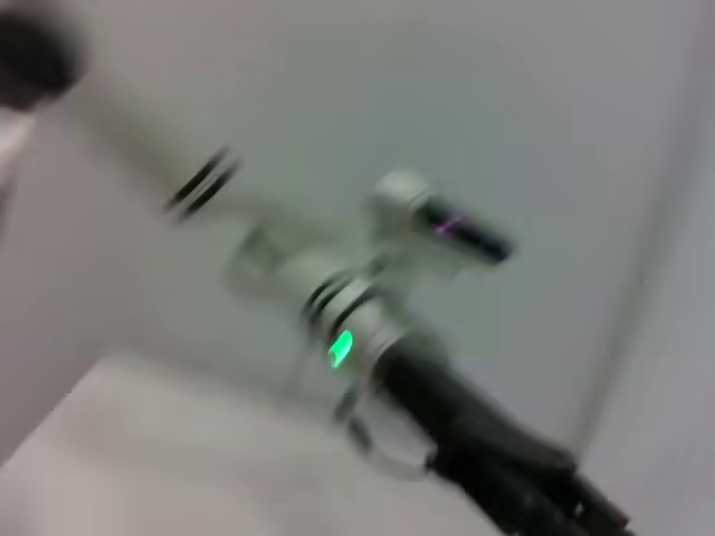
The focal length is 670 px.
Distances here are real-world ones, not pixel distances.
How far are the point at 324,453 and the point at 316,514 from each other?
140 millimetres

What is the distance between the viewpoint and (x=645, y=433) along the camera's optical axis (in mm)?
658

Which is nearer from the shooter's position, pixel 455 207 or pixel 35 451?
pixel 35 451

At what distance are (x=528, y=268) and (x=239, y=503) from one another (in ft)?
1.283

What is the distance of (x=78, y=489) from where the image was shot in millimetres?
508

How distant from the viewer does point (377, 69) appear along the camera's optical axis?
70.1 cm

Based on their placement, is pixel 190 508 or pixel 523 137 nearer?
pixel 190 508

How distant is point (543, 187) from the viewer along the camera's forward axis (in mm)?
742

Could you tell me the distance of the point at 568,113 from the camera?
0.736 meters

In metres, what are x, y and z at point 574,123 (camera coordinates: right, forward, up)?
(0.227, 0.738, 0.159)

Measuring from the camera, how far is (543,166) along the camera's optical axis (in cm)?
73.9

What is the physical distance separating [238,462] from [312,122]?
34.7 cm

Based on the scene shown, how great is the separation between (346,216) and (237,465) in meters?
0.272

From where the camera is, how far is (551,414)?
0.778 metres

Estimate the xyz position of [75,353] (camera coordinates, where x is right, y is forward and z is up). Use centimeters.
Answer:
(-29.7, 70.0, -8.6)

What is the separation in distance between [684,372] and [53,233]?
24.43 inches

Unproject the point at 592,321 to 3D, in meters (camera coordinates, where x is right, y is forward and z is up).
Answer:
(0.255, 0.763, -0.058)

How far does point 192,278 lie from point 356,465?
27.1 centimetres

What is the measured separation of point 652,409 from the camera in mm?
656

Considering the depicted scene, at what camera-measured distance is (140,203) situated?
68.5cm

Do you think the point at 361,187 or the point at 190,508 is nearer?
the point at 190,508
